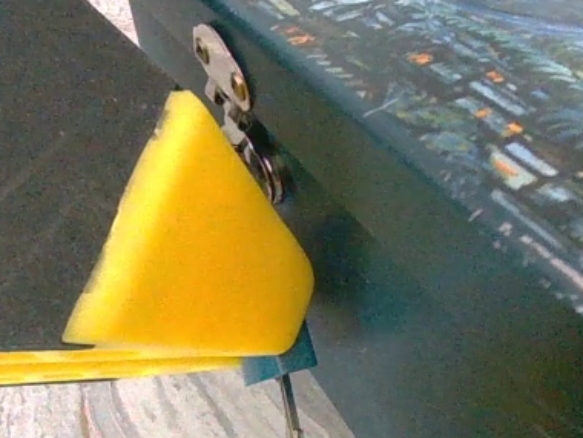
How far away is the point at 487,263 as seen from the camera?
62 millimetres

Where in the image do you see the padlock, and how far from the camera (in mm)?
(278, 365), 96 mm

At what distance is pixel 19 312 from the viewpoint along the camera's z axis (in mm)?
65

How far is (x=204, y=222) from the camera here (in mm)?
79

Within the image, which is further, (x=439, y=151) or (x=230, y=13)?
(x=230, y=13)

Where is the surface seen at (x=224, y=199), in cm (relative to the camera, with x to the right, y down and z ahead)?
(-0.9, -0.3, 8.2)

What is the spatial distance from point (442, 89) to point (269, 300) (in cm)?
3.9

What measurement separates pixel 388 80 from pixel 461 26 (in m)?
0.020

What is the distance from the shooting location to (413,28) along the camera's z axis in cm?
8.9

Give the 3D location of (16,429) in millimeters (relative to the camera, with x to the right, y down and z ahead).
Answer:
(-96, 73, 205)

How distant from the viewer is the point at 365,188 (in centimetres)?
7.9

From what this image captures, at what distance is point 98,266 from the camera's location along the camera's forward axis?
0.069m

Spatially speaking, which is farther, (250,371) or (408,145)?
(250,371)

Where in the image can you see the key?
(293, 421)

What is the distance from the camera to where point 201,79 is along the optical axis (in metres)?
0.137

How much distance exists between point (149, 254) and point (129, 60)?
2.6 centimetres

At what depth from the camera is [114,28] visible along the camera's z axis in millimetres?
79

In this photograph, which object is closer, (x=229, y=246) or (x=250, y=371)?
(x=229, y=246)
